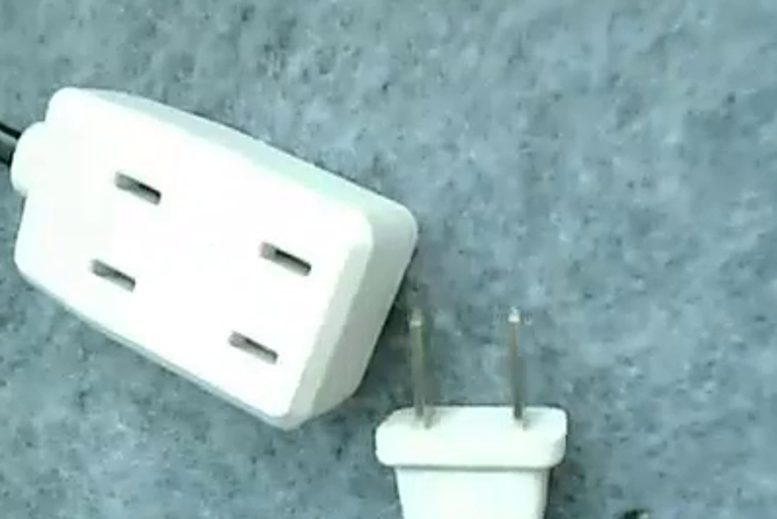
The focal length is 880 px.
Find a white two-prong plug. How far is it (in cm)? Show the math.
Pixel: (470, 467)
Endpoints: (396, 474), (545, 511)
Span in the image = sqrt((545 - 396)^2 + (511 - 474)^2) = 154 px
Actual span ≈ 2.0 cm
Distance = focal length * actual span / span in the image = 880 * 2.0 / 154 = 11.4 cm
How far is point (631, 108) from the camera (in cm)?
10.6
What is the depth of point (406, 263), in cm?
11.6
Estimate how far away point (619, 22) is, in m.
0.103
